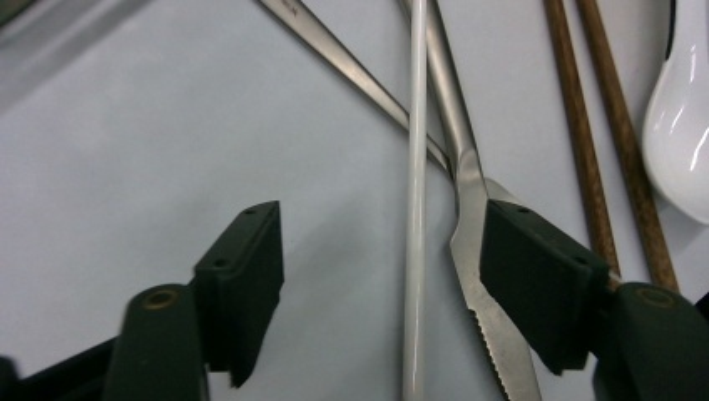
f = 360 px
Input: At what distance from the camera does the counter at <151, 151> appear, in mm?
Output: Looks like 140 mm.
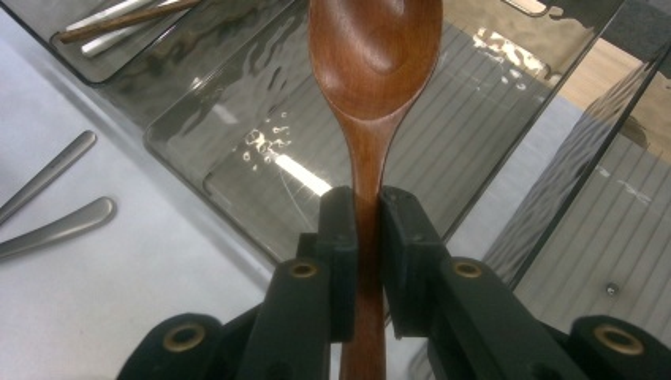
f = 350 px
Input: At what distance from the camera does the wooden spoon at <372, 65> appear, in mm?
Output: Looks like 81 mm.
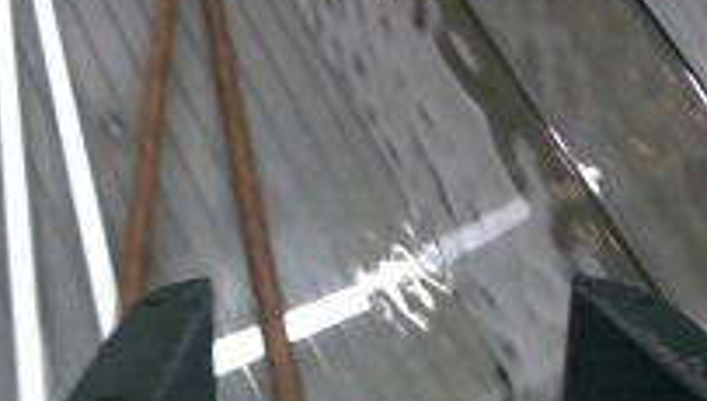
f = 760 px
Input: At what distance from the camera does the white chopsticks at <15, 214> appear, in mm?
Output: Looks like 210 mm.
